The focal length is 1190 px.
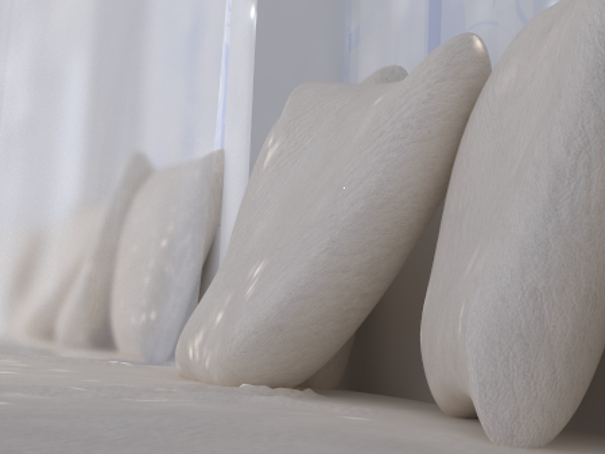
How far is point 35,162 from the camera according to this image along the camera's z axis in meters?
2.42

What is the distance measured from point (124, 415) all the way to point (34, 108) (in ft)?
5.34

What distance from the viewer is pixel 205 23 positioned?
2.54m

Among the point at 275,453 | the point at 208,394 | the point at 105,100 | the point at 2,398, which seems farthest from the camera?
the point at 105,100

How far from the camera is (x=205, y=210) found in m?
2.51

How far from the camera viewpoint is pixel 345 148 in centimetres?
154

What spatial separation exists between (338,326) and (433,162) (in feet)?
0.73

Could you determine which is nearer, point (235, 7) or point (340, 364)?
point (340, 364)

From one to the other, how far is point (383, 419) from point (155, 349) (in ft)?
4.88

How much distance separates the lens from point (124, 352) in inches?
97.8

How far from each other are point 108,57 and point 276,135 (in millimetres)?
778

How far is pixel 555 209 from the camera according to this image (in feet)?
3.12

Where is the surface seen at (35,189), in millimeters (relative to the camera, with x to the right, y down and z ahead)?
(-547, -76, 2418)

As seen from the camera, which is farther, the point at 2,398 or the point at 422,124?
the point at 422,124

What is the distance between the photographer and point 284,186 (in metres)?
1.69

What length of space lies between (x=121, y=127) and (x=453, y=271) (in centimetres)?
140

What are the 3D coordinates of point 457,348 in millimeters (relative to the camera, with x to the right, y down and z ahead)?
(127, 100, 1027)

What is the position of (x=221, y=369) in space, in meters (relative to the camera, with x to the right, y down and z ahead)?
(-0.10, 0.17, 1.48)

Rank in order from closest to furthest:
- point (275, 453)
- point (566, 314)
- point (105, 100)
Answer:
1. point (275, 453)
2. point (566, 314)
3. point (105, 100)

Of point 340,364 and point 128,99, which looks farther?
point 128,99

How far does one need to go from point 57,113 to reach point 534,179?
162 cm

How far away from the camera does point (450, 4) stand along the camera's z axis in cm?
211

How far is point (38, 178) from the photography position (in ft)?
7.94
